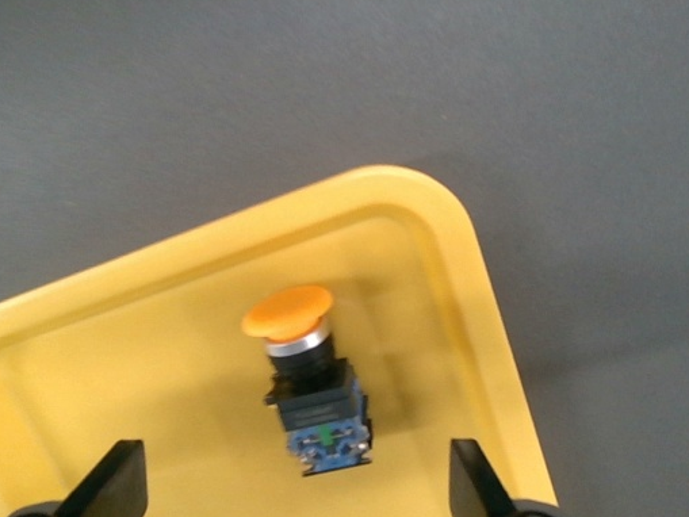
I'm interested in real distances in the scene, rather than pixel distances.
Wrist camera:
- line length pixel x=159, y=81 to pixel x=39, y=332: 5.3 inches.
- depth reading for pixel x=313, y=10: 8.4 inches.
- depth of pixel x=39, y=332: 9.7 inches.
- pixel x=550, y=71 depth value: 8.4 inches.
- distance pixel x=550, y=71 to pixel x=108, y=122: 7.3 inches.
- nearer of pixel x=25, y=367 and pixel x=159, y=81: Pixel x=159, y=81.
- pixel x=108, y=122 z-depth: 8.9 inches.
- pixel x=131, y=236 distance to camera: 9.4 inches.
